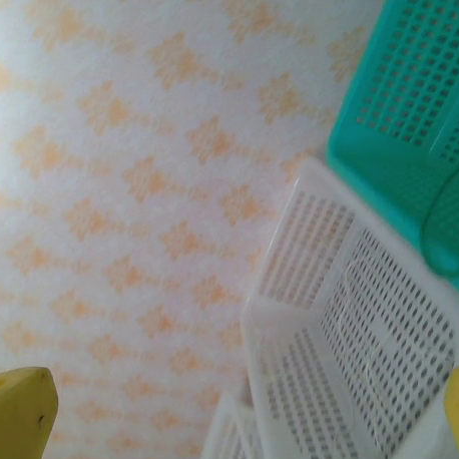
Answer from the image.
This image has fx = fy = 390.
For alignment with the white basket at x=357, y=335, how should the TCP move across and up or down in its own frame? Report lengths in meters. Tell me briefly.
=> You'd move 0.127 meters right and 0.233 meters down.
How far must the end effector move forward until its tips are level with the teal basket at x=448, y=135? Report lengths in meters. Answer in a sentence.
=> In the gripper's forward direction, the gap from the tips to the teal basket at x=448, y=135 measures 0.334 meters.
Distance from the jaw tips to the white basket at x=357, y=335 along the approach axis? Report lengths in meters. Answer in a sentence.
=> The gripper's remaining advance to be level with the white basket at x=357, y=335 is 0.295 meters.
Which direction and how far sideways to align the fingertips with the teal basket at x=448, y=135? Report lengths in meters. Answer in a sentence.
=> To be in line with the teal basket at x=448, y=135, the fingertips should slide 0.204 meters right.
